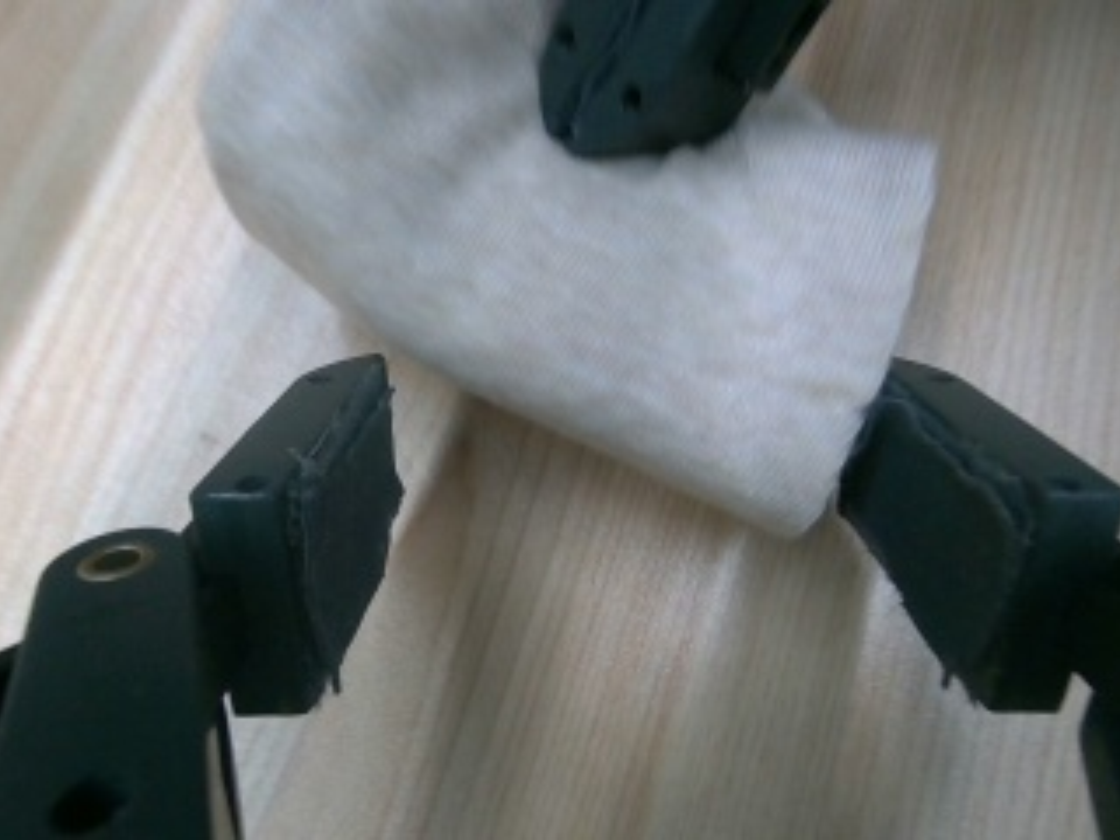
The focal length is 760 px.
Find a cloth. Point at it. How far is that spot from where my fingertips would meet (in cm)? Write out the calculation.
Where the fingertips would meet: at (635, 433), depth ≈ 11.2 cm
Cloth: at (656, 299), depth ≈ 9.1 cm
Forward = object depth - fingertip depth = 9.1 - 11.2 = -2.1 cm
Right of the fingertips ≈ 0.1 cm
Down from the fingertips ≈ -1.6 cm
Total distance = √(forward² + right² + down²) = √((-2.1)² + 0.1² + (-1.6)²) = 2.6 cm
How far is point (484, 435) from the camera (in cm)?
11.3
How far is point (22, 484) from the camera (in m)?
0.113
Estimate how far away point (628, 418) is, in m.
0.089
